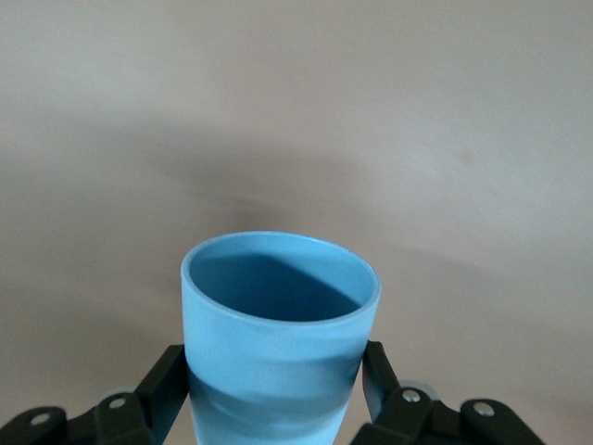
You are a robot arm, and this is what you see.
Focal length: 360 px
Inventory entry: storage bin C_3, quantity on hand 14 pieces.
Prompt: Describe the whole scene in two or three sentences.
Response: A plain light blue cup stands between two black gripper fingers, with its open top facing up and a shadow inside it. Behind it is a smooth, pale greyish-beige surface with soft shadows and bright patches.

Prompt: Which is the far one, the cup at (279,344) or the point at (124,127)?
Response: the point at (124,127)

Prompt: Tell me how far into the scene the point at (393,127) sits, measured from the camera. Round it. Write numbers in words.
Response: ten inches

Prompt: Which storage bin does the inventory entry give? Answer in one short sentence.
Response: The storage bin is C_3.

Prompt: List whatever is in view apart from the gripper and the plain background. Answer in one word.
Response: Cup

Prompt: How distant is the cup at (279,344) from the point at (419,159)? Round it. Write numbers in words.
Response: eight inches

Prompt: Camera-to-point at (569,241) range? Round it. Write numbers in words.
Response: ten inches

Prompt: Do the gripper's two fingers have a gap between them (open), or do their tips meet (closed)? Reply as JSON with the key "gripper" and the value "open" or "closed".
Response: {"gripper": "open"}

